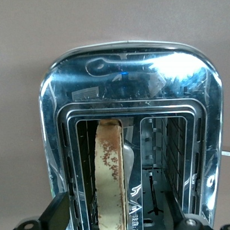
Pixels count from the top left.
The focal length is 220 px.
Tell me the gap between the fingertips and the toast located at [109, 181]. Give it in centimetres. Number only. 1.9
